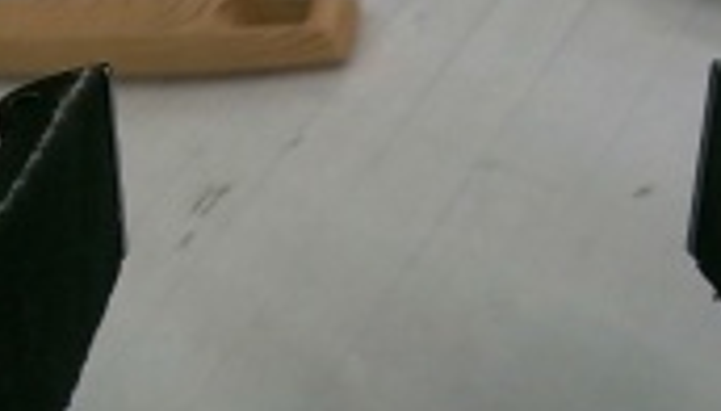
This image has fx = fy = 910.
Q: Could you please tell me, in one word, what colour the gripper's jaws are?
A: Black
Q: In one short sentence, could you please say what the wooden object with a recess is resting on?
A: The wooden object is resting on a pale, scuffed surface.
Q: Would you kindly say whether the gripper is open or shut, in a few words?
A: It is open
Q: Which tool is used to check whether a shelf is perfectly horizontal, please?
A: A spirit level
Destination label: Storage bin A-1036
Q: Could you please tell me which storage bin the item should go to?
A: Bin A-1036
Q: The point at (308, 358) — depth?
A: about 6.2 inches
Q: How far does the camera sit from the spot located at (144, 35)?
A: about 7.8 inches
